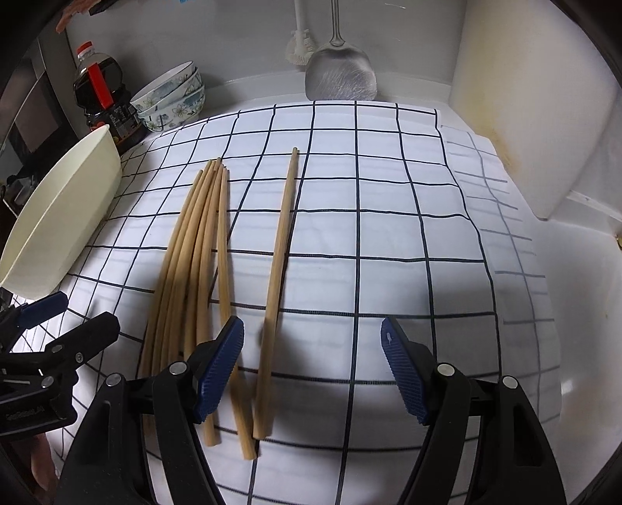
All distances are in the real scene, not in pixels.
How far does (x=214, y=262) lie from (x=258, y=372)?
0.081 metres

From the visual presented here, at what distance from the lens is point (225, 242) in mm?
161

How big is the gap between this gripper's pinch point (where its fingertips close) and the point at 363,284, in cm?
4.1

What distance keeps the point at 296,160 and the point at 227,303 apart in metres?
0.143

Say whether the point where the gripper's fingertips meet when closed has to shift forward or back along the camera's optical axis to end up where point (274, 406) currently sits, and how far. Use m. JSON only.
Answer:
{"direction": "back", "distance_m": 0.019}

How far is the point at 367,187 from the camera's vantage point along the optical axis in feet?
0.596

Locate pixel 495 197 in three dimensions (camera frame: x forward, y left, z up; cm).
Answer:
(17.3, -17.7, 6.6)

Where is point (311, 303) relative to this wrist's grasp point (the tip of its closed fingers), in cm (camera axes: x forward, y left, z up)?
(1.0, 0.1, 1.4)

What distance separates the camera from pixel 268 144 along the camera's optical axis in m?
0.223

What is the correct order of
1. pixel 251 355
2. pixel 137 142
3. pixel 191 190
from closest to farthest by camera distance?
pixel 251 355
pixel 191 190
pixel 137 142

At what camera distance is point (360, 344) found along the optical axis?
0.406ft

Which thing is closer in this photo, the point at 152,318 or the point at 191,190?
the point at 152,318

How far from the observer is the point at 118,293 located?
0.151 metres

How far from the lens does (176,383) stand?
6.3cm

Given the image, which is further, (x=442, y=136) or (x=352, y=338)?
(x=442, y=136)

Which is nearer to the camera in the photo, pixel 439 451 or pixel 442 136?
pixel 439 451

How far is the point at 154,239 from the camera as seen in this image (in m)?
0.175

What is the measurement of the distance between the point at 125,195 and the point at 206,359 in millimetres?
264

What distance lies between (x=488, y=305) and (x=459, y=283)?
0.085 ft

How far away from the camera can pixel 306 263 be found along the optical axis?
152 millimetres

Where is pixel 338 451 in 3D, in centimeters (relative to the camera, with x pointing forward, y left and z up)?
(9.5, -1.3, -9.5)

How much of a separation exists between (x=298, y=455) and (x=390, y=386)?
0.061 m

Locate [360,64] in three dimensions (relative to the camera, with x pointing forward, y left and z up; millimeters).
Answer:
(212, -59, 246)

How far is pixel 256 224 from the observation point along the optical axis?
0.563 ft

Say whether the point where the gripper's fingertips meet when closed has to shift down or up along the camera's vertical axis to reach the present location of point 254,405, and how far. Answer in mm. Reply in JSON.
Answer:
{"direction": "down", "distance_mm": 39}

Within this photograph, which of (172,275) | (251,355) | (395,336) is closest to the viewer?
(395,336)

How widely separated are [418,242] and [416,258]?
0.043 ft
